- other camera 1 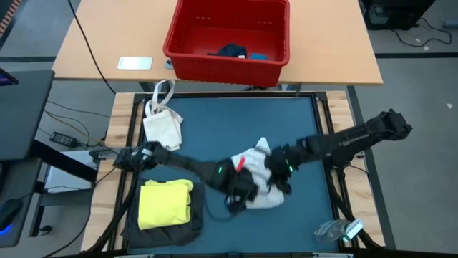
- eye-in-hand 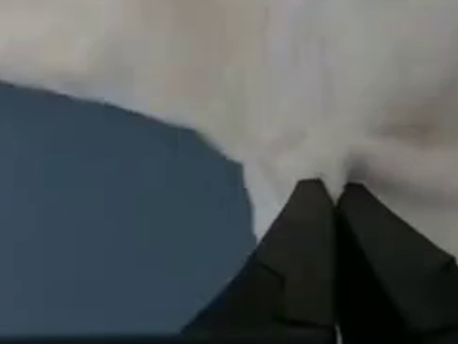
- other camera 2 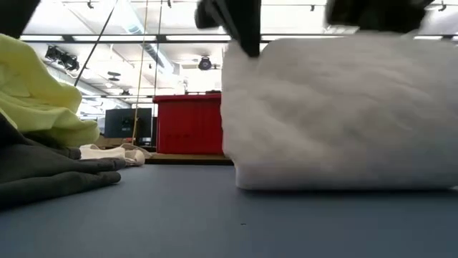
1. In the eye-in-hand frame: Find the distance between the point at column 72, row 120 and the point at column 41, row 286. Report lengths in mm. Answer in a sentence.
The actual distance between the point at column 72, row 120 and the point at column 41, row 286 is close to 67 millimeters.
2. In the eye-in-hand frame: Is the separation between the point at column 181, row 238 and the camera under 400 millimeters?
Yep.
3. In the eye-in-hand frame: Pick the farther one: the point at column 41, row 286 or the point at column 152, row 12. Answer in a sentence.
Of the point at column 41, row 286 and the point at column 152, row 12, the one sitting further away is the point at column 41, row 286.
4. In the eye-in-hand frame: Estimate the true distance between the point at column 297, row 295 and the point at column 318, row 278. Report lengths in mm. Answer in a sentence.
The actual distance between the point at column 297, row 295 and the point at column 318, row 278 is close to 5 millimeters.
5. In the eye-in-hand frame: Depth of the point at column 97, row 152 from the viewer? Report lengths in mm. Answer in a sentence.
The distance from the camera to the point at column 97, row 152 is 252 millimeters.
